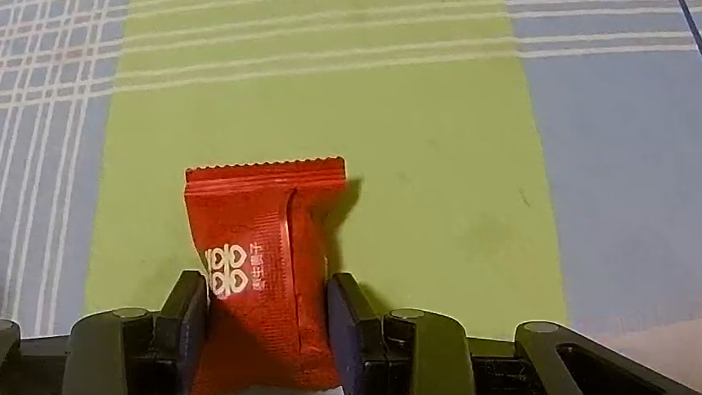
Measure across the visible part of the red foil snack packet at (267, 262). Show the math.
True size ≈ 5.5 cm
Endpoints: (264, 164), (271, 385)
Apparent size = √((271 - 264)² + (385 - 164)²) = 221 px
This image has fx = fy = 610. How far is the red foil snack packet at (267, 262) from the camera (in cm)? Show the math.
Distance = focal length × true size / apparent size = 610 × 5.5 / 221 = 15.2 cm
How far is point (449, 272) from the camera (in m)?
0.171
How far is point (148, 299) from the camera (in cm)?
18.4
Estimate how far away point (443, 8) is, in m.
0.213
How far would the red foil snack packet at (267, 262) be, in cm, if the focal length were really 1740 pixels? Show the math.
Distance = focal length × true size / apparent size = 1740 × 5.5 / 221 = 43.3 cm
